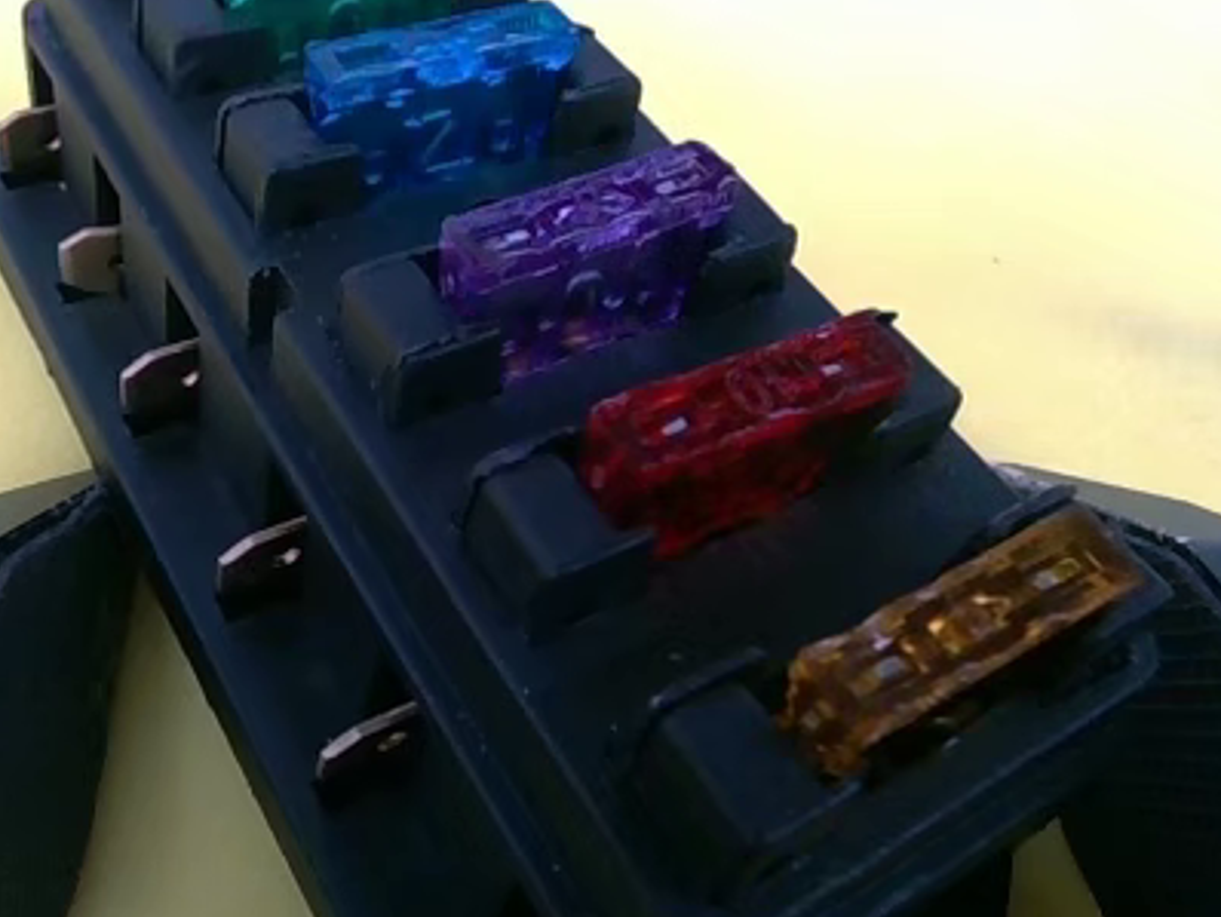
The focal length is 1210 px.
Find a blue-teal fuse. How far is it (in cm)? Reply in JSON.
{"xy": [446, 93], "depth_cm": 9.2}
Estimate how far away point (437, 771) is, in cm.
7.6
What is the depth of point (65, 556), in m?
0.086
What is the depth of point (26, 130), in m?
0.112
